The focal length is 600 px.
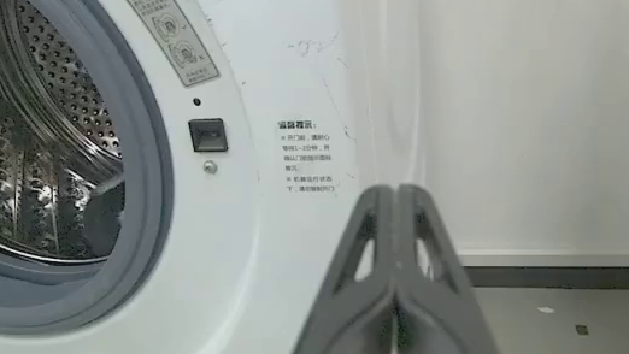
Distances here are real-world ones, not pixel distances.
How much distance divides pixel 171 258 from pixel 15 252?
0.241 metres

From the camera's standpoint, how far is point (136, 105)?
0.389m

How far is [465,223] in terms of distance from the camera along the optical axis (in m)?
0.949

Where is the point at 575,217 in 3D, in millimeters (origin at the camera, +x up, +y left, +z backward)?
(-63, -407, -889)

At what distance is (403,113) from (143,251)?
0.272 m

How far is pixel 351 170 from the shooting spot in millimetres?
351

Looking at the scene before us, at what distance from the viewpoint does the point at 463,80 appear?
2.794 ft

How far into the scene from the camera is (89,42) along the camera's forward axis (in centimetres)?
37.5

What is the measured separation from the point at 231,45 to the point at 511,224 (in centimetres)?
70.8

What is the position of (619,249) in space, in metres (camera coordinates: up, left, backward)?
(-0.116, -0.481, -0.889)

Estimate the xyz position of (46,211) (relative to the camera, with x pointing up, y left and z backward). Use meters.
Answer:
(-0.034, 0.263, -0.618)

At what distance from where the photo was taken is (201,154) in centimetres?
39.7

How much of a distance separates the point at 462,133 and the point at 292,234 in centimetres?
57.0

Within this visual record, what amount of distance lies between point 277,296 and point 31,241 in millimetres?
325

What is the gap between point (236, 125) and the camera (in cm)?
37.9

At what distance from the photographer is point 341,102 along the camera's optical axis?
1.099ft

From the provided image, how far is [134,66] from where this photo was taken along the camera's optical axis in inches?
15.19

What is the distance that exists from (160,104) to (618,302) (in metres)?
0.800
